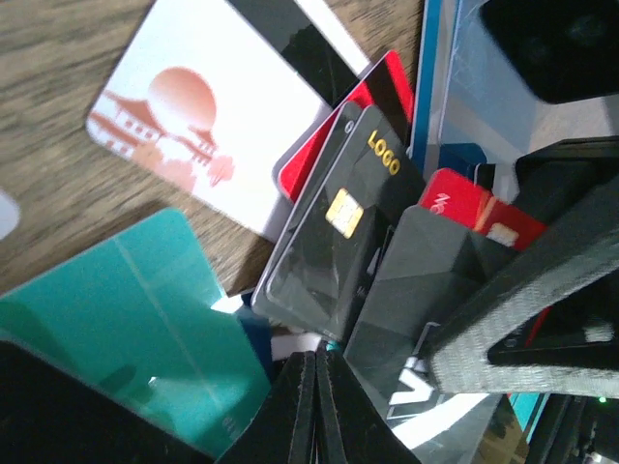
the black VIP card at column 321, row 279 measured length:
5.5 centimeters.
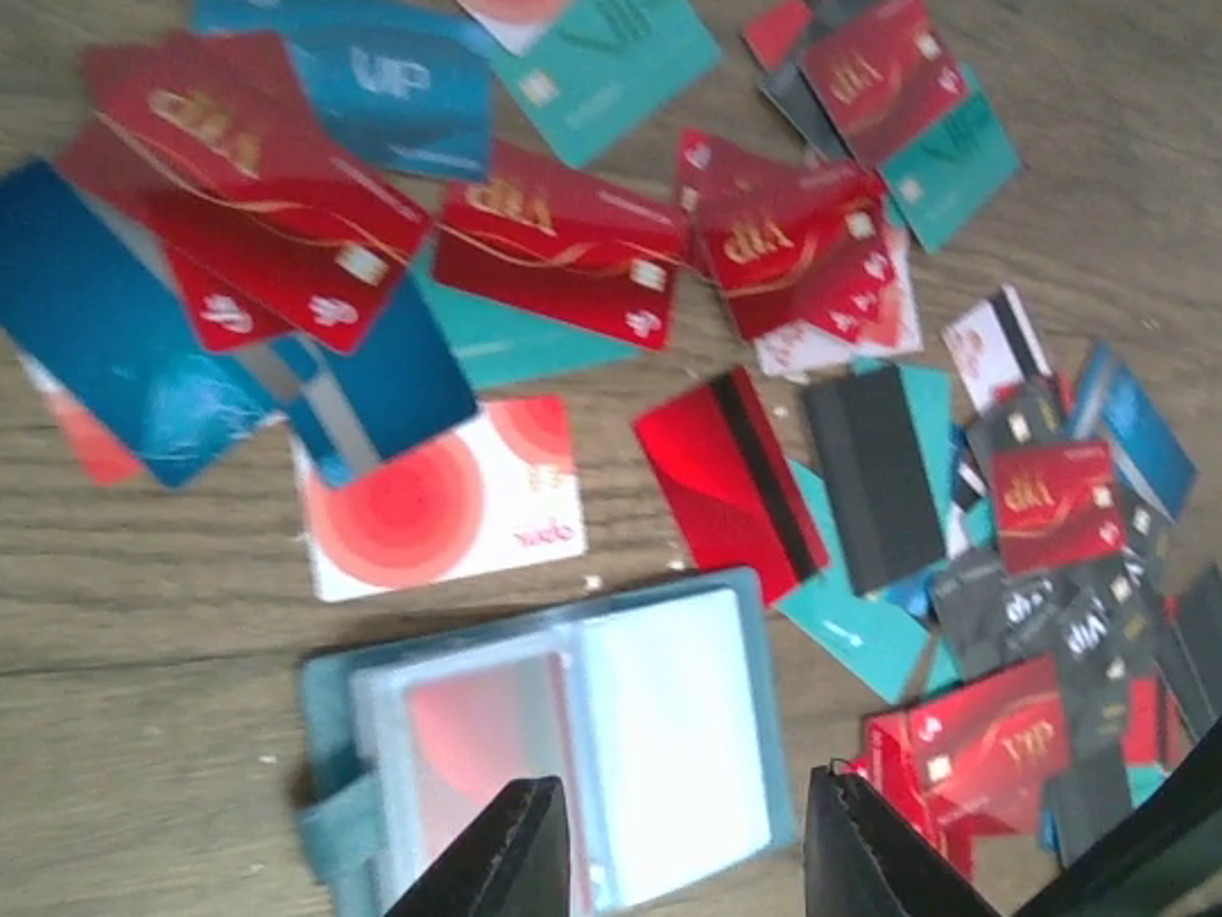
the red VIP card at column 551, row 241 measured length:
8.3 centimeters.
